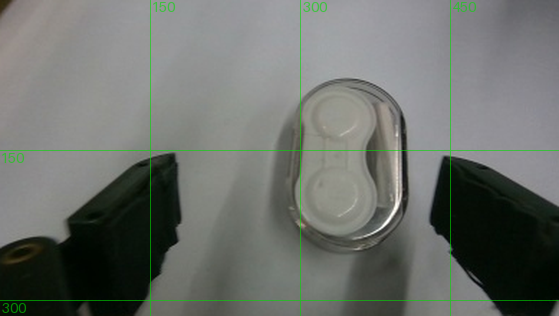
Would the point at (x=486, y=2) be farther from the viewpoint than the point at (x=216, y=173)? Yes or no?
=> yes
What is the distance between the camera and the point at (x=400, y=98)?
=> 0.139 m
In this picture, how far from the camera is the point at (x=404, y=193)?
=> 0.112 m
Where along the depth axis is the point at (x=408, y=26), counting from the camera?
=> 0.156 m
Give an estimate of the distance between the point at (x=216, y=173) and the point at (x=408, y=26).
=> 0.119 m
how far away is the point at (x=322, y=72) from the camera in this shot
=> 0.145 m
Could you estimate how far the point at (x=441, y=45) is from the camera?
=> 0.151 m
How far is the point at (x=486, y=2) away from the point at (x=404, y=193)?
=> 0.123 m
